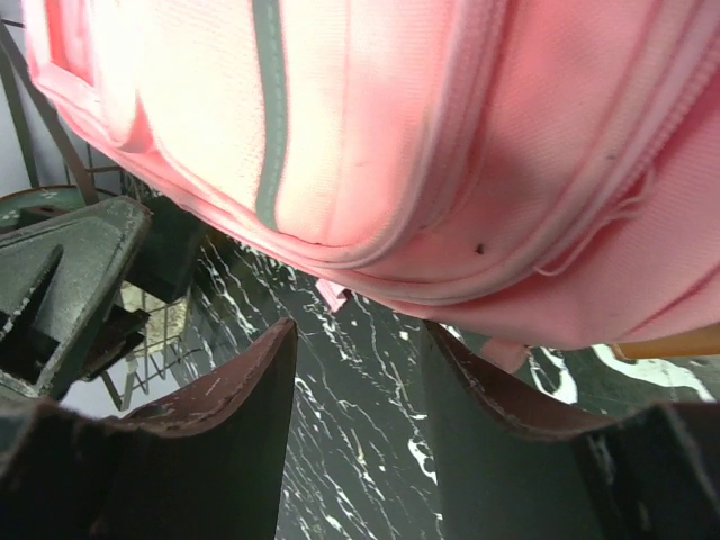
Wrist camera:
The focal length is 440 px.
Q: distance from camera to the spot at pixel (678, 348)? Tell me briefly.
A: Around 15.5 centimetres.
Q: Report the point-to-point distance between the spot at pixel (380, 379) and the spot at pixel (329, 288). Tell me briefly.
A: Around 7.4 centimetres, point to point.
Q: Please report the distance between the lens and the spot at pixel (385, 242). Tell me briefly.
A: The depth is 12.2 centimetres.
Q: What's the z-distance of the spot at pixel (703, 145) from the camera? Tell me briefly.
A: 8.1 centimetres, roughly.
Q: Depth estimate for the spot at pixel (437, 317), please. Tell me briefly.
A: I'd estimate 14.2 centimetres.
Q: Which is the far one, the spot at pixel (254, 500) or the spot at pixel (329, 288)? Tell me briefly.
A: That's the spot at pixel (329, 288).
Q: How much distance lies between the spot at pixel (437, 317) and the spot at pixel (254, 500), point to point? Tell me briefly.
A: About 7.7 centimetres.
